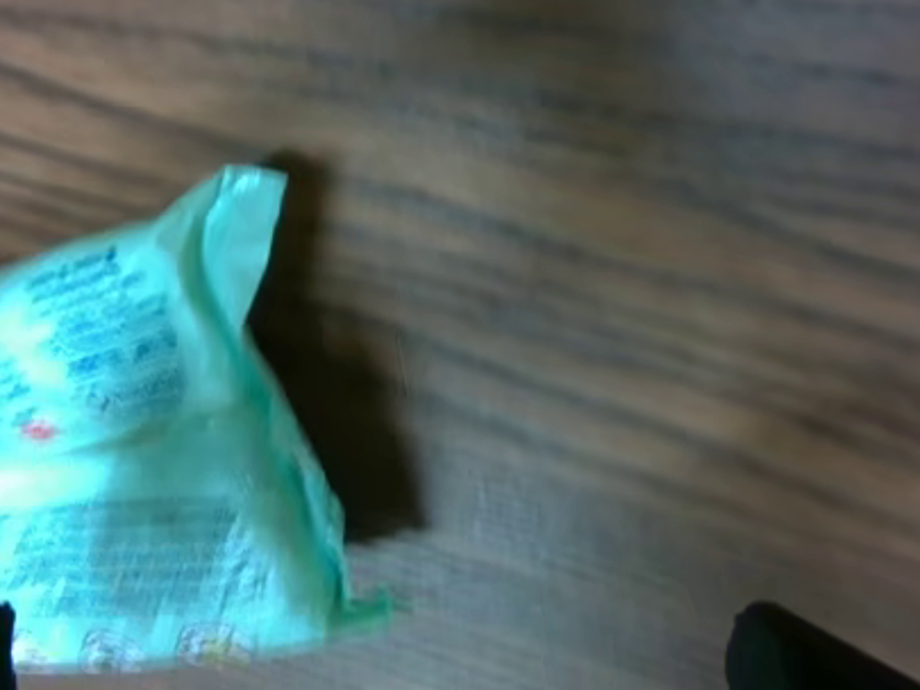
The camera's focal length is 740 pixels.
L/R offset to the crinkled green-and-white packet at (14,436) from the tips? left: 5.8 centimetres
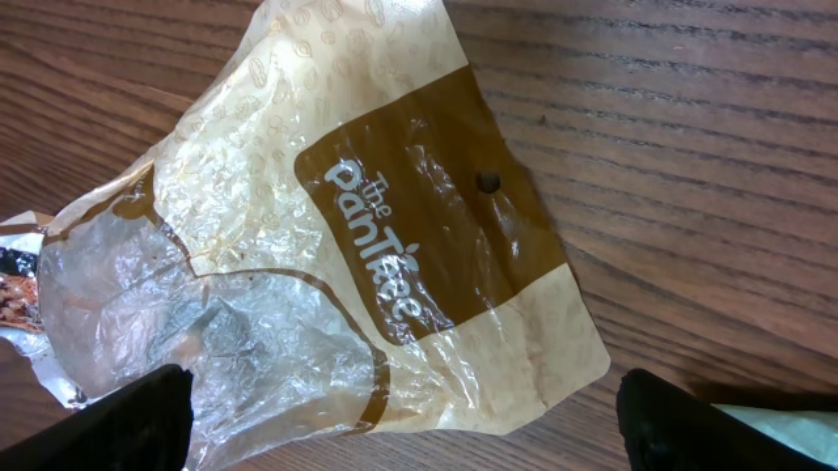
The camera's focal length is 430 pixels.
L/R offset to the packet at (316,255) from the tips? left: 3.3 centimetres
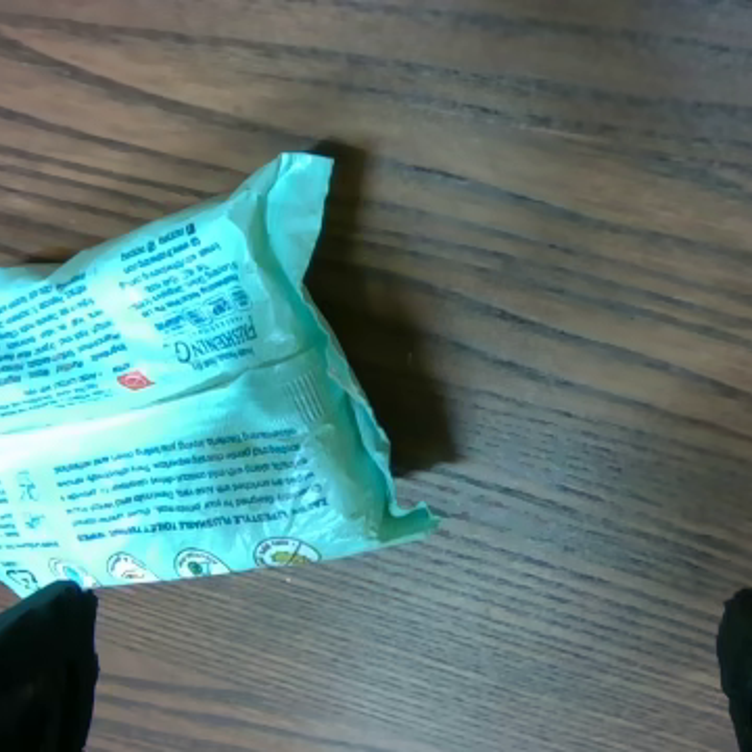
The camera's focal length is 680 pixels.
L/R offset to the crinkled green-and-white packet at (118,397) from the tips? left: 5.8 centimetres
